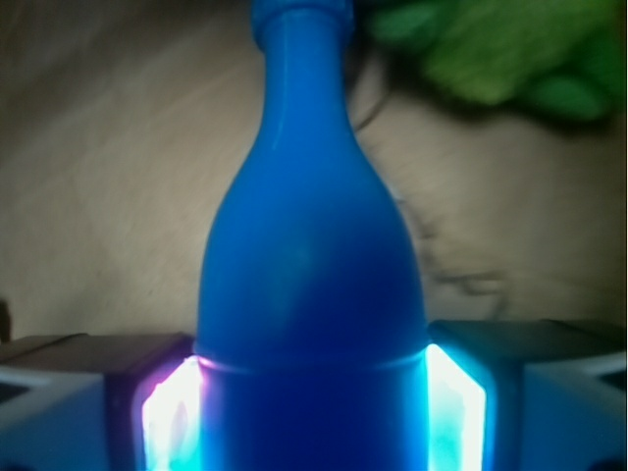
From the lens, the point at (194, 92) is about 8 cm away.
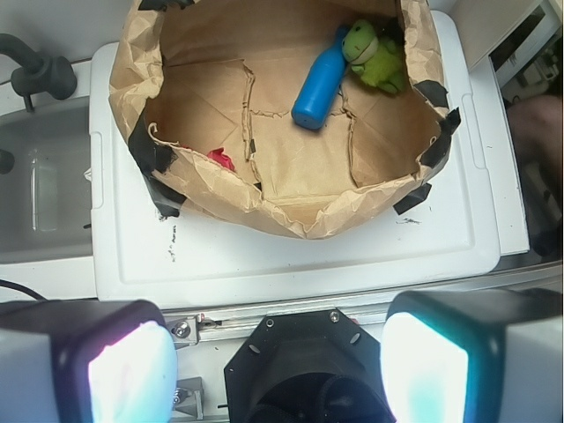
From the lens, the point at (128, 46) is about 19 cm away.
